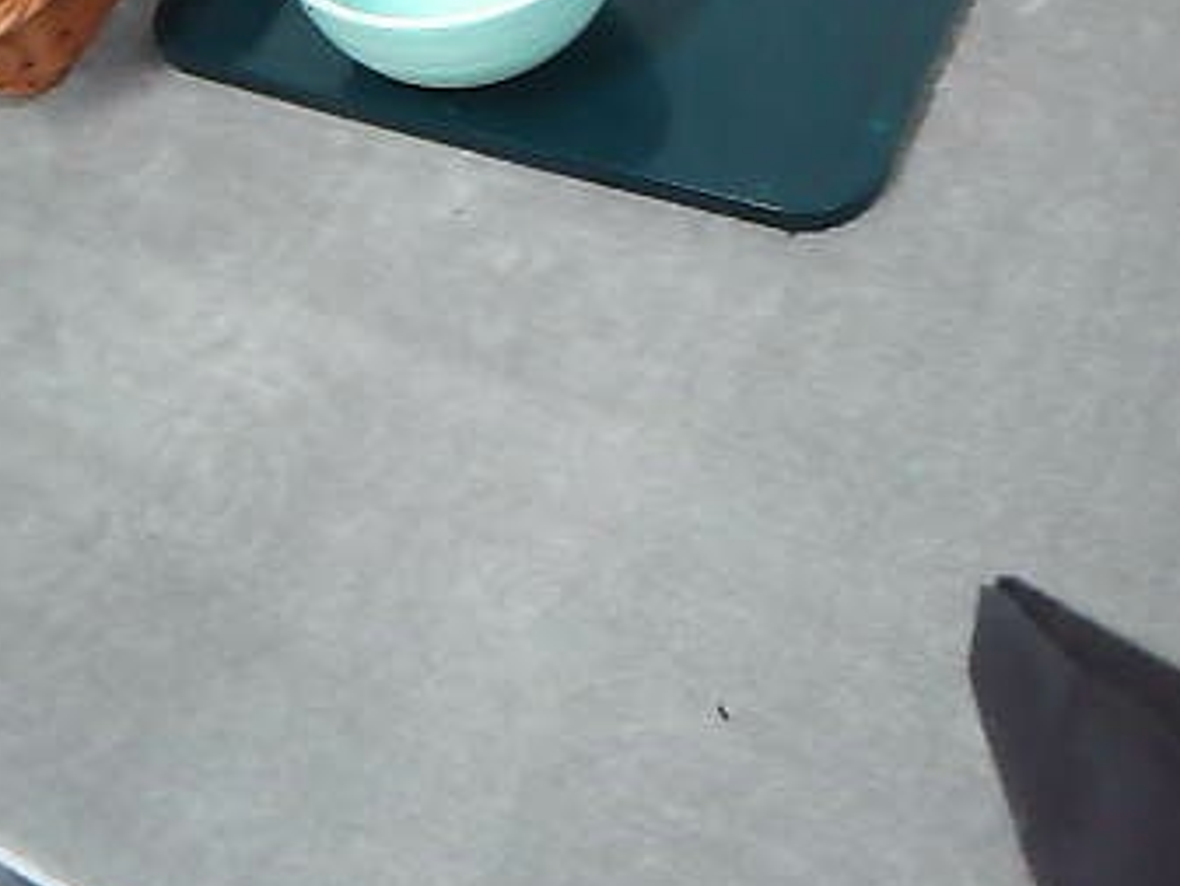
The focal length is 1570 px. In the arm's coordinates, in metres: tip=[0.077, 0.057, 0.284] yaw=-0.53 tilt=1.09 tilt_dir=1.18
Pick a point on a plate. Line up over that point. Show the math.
Plate: at (789, 12)
Where the gripper would land: below the picture
Offset right in the picture ≈ 0.067 m
Offset up in the picture ≈ 0.341 m
Picture right, in the arm's axes = (cos(yaw), sin(yaw)) = (cos(-0.53), sin(-0.53)) = (0.863, -0.506)
Picture up, in the arm's axes = (-sin(yaw), cos(yaw)) = (0.506, 0.863)
Move = offset right · picture right + offset up · picture up = 0.067 · (0.863, -0.506) + 0.341 · (0.506, 0.863) = (0.230, 0.260) m
Target = tip + move = (0.077, 0.057) + (0.230, 0.260) = (0.307, 0.317) m
Length of the move = √(0.230² + 0.260²) = 0.347 m
Lined up to begin with (within 0.02 m)? 0.347 ≥ 0.02, so no
